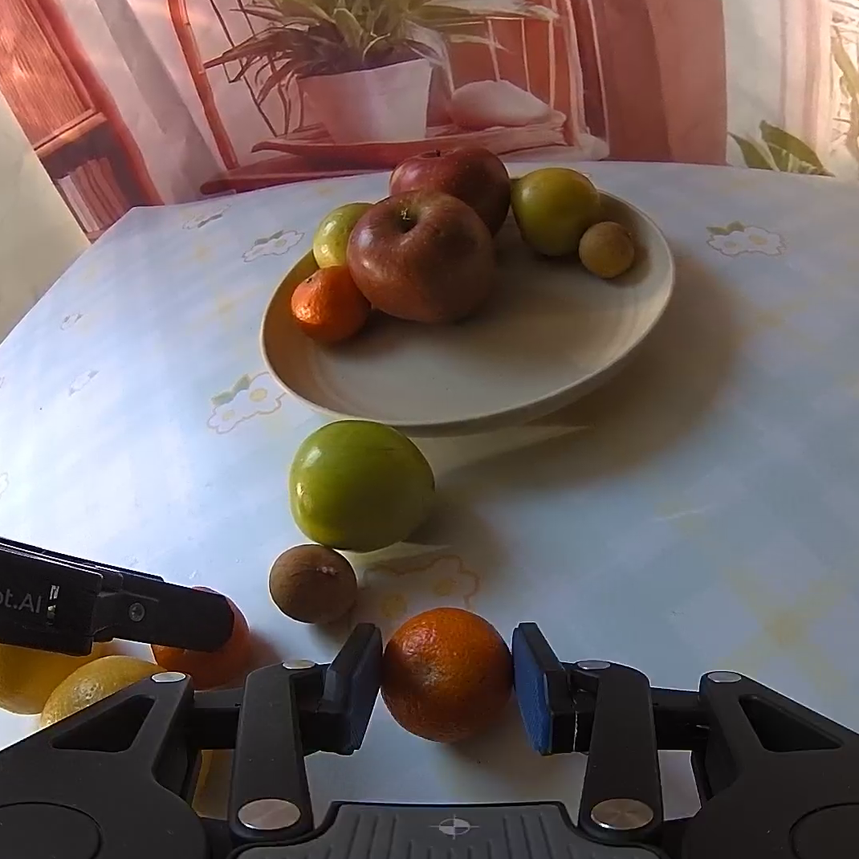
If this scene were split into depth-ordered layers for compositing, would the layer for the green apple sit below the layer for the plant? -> no
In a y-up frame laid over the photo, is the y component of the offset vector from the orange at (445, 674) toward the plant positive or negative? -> positive
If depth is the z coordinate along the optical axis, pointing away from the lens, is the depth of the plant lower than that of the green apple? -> no
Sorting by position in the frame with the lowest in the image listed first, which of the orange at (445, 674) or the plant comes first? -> the orange
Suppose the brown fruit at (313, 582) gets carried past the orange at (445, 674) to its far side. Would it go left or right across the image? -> right
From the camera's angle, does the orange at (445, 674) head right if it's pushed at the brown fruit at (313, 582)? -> no
